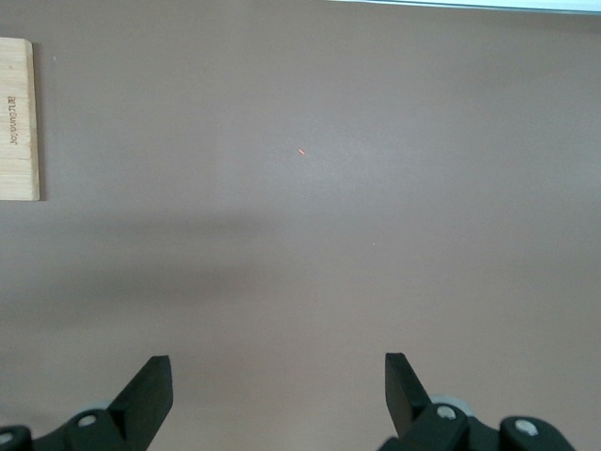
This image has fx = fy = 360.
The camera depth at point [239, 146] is 0.577 m.
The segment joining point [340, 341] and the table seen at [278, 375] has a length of 0.121 m.
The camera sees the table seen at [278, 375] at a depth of 0.620 m.
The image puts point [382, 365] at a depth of 0.631 m.
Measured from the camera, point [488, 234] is 0.619 m away.
